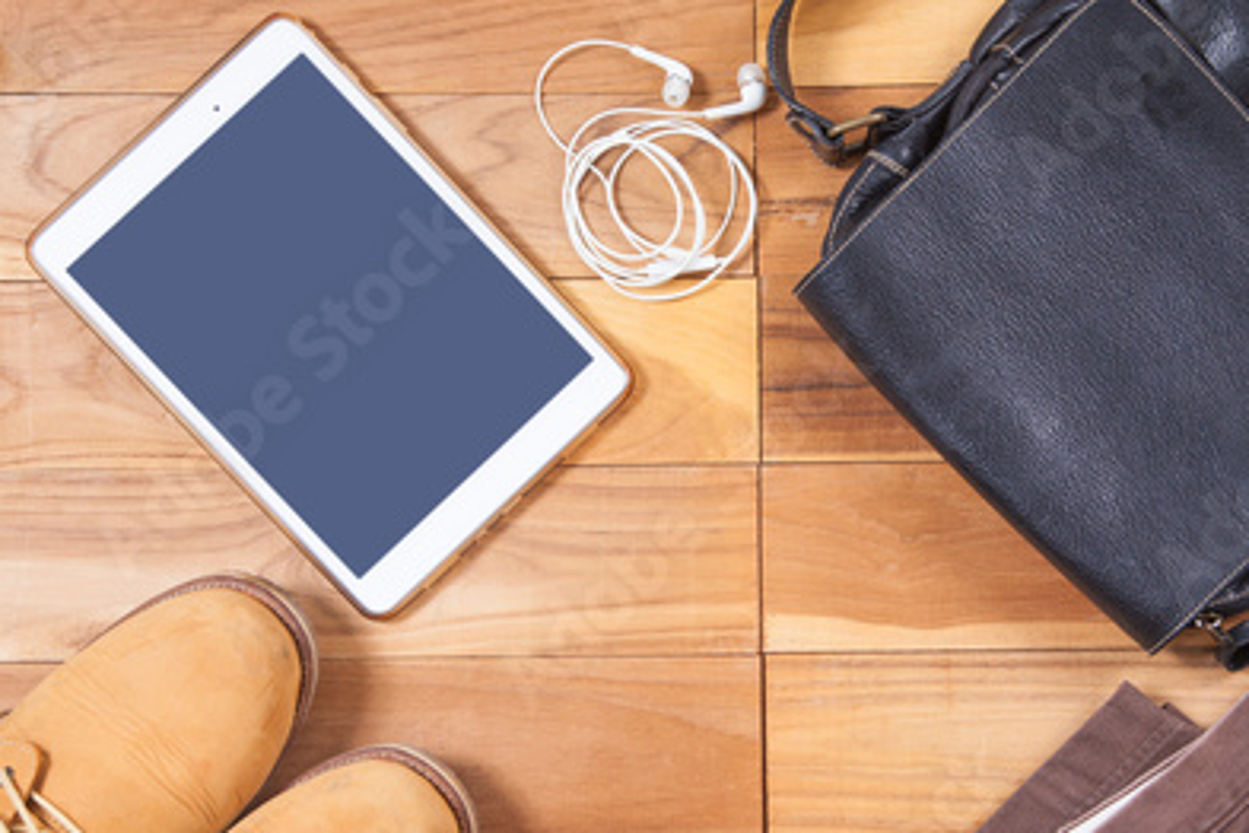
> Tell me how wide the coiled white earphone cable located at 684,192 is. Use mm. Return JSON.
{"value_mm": 79}
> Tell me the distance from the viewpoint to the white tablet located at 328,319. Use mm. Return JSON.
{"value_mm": 758}
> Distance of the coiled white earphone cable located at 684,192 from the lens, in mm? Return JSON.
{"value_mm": 776}
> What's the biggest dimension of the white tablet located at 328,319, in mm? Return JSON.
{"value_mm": 215}
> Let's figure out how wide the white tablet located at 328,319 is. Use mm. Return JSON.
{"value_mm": 149}
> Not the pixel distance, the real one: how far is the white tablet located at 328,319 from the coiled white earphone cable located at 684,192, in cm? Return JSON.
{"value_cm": 16.0}
